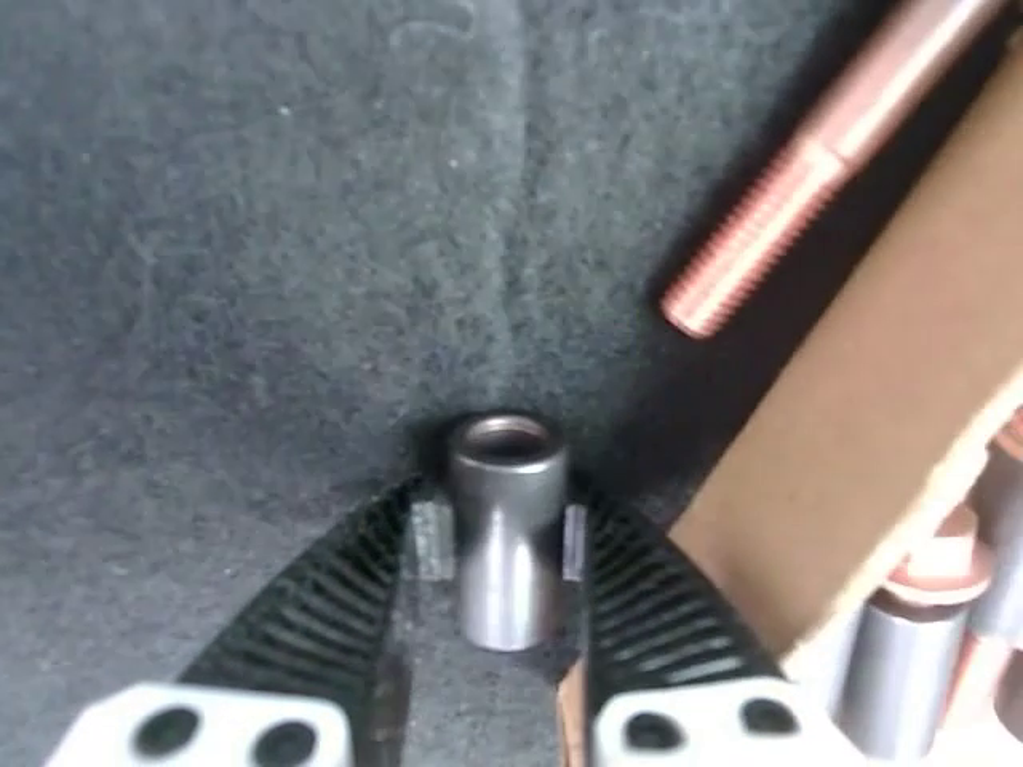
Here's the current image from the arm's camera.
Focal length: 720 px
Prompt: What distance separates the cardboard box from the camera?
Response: 11.5 centimeters

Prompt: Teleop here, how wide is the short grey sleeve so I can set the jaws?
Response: 1.8 centimeters

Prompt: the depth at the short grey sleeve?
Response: 12.1 centimeters

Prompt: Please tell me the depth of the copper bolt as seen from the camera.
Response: 11.8 centimeters

